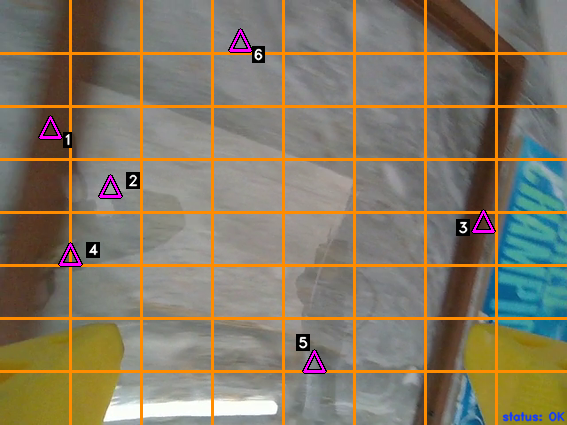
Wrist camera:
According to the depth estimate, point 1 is 0.15 metres from the camera.
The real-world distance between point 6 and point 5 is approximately 0.21 metres.
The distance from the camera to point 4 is 0.16 metres.
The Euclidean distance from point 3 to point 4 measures 0.32 metres.
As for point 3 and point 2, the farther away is point 3.
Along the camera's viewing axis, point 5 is 0.25 metres out.
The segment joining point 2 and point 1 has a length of 0.03 metres.
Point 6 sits 0.19 metres from the camera.
